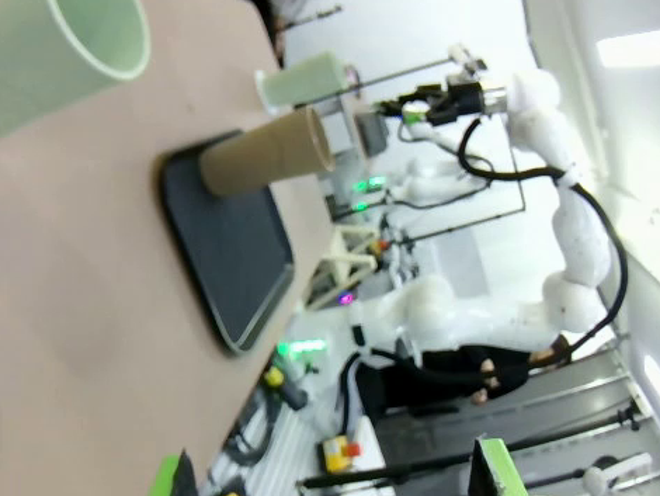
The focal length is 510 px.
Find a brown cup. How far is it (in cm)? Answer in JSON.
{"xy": [288, 146], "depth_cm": 59.3}
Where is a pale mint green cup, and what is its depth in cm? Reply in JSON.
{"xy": [61, 37], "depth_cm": 19.2}
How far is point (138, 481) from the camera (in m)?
0.400
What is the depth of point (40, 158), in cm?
37.6
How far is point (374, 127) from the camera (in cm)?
239.5
